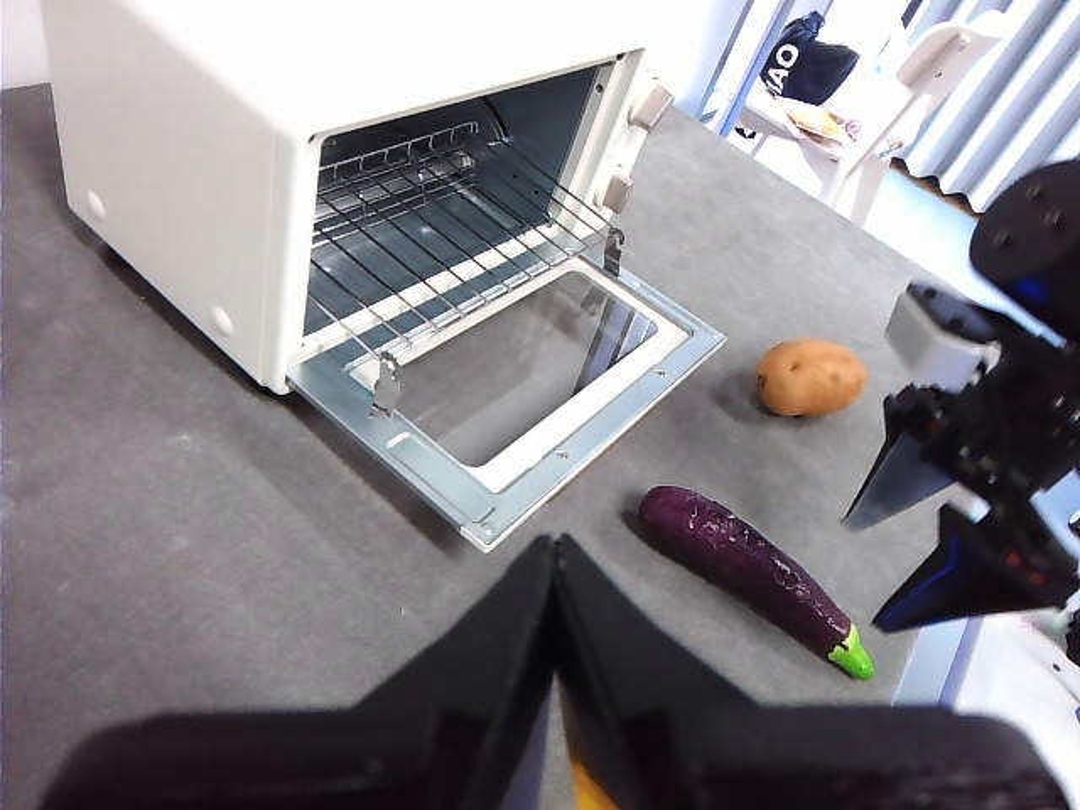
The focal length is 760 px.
Out of the potato @ (809,377) and the eggplant @ (750,569), the one that is bigger in person is the eggplant.
The span of the potato @ (809,377) from edge to edge is 6.3 cm.
Between the eggplant @ (750,569) and the potato @ (809,377), the object deeper in the scene is the potato.
The oven door @ (522,397) sits 55.5 cm from the camera.
The width of the eggplant @ (750,569) is 4.1 cm.
The estimated distance from the oven door @ (522,397) to the potato @ (809,377) is 22.5 cm.
